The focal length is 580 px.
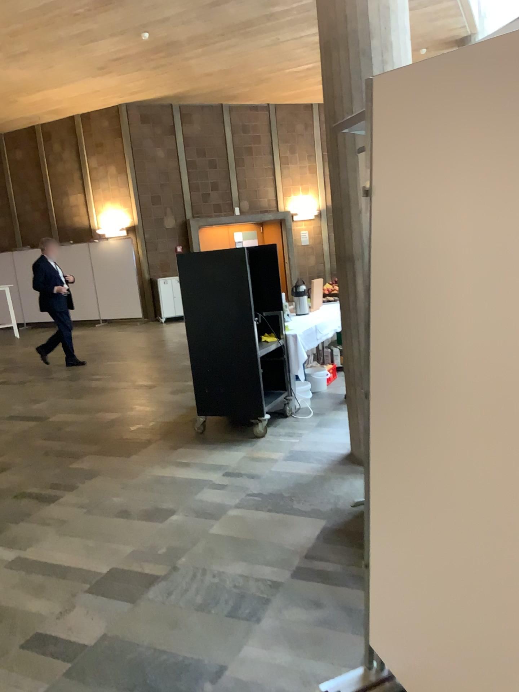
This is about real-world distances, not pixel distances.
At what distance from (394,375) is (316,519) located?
1.82m

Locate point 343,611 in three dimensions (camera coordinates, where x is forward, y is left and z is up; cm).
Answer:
(238, -34, -110)

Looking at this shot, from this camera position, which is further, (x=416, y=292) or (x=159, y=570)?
(x=159, y=570)

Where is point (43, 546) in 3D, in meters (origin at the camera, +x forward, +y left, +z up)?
(3.21, 1.21, -1.13)

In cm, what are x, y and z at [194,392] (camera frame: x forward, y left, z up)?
(485, 55, -40)

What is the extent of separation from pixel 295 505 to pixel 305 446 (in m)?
1.00

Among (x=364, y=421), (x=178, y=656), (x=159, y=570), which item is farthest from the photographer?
(x=364, y=421)

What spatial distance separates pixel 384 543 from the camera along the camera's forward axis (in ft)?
5.82

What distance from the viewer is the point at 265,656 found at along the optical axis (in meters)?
2.16

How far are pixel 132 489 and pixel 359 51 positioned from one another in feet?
9.91

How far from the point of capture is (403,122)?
55.7 inches

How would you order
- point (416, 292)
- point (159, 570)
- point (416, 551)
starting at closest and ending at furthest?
point (416, 292) < point (416, 551) < point (159, 570)

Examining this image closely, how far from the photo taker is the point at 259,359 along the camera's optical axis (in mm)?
4859

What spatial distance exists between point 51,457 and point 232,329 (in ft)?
5.83

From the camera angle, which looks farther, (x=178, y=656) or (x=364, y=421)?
(x=364, y=421)

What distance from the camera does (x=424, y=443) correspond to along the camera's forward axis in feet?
4.96

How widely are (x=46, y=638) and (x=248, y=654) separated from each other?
2.91 feet

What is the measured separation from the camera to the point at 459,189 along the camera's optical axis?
1.26 metres

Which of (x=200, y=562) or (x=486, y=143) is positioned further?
(x=200, y=562)

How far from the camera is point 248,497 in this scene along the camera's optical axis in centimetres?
354

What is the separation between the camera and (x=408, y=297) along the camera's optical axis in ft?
4.87

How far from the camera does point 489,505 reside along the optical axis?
1316 mm

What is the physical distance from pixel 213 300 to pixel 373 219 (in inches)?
119
